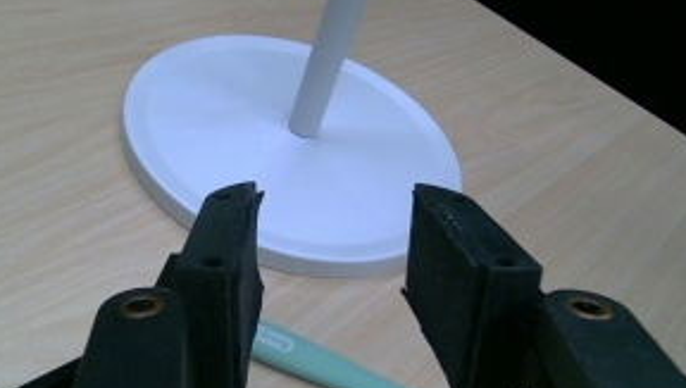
**Question:** please estimate depth for the teal-handled utensil handle at column 337, row 377
(in inches) A rough figure will do.
**Answer:** 8 inches

**Question:** please estimate depth for the point at column 41, row 365
(in inches) A rough figure will do.
**Answer:** 7 inches

**Question:** please estimate depth for the point at column 67, row 177
(in inches) A rough figure will do.
**Answer:** 10 inches

**Question:** please estimate depth for the point at column 396, row 286
(in inches) A rough figure will do.
**Answer:** 11 inches

**Question:** please estimate depth for the point at column 110, row 108
(in inches) A rough figure will do.
**Answer:** 12 inches

**Question:** please estimate depth for the point at column 36, row 201
(in inches) A rough figure will do.
**Answer:** 9 inches

**Question:** At what distance from the camera does the point at column 468, row 20 appear in inches? A rough figure will do.
**Answer:** 23 inches

